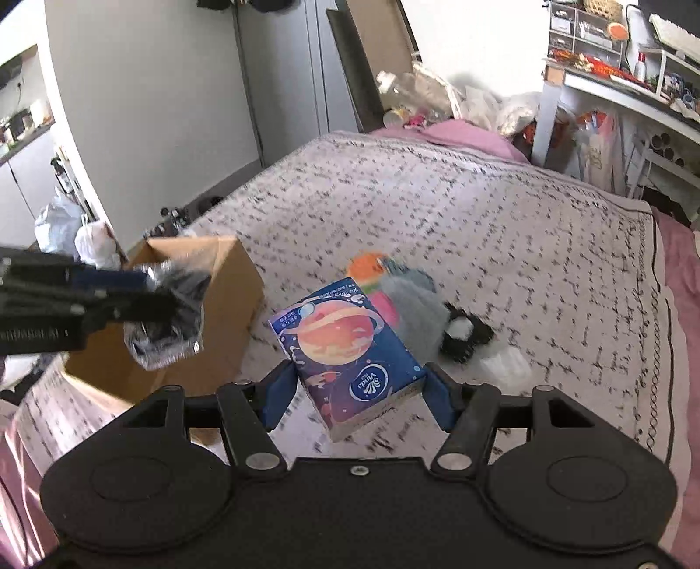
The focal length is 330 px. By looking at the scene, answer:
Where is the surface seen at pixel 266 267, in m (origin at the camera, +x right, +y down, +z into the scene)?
(-0.128, -0.028, 0.435)

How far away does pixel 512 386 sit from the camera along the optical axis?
0.811ft

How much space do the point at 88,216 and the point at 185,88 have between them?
0.748 m

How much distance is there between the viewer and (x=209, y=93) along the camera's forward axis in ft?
4.129

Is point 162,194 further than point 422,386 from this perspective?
Yes

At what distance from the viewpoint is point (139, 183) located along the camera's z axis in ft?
3.770

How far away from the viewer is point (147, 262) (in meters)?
0.355

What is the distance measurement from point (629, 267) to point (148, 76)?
5.452 feet

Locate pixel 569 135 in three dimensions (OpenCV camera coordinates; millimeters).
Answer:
(654, -472, 778)

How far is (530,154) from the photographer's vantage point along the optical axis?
75.6cm

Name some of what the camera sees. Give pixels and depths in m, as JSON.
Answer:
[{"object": "blue tissue pack", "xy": [348, 350], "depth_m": 0.137}, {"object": "grey plush toy", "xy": [411, 298], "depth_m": 0.243}, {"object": "bag", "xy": [174, 323], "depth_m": 0.164}]

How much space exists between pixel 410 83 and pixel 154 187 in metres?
1.171

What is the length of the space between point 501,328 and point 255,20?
5.453ft

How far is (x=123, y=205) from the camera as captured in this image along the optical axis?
1116 mm

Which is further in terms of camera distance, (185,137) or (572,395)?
(185,137)

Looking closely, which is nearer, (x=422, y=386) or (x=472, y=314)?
(x=422, y=386)

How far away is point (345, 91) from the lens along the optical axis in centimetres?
120.9

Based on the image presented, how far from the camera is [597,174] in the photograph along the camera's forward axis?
2.391 ft
